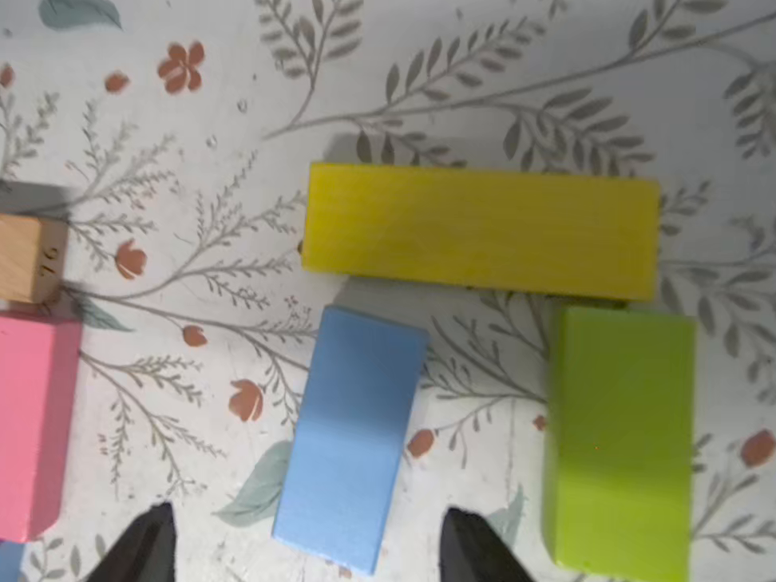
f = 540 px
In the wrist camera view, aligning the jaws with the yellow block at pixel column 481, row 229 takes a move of four centimetres to the right and three centimetres up.
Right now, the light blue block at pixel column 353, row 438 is five centimetres from the gripper tips.
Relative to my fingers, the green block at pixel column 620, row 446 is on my right.
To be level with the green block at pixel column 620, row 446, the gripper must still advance three centimetres.
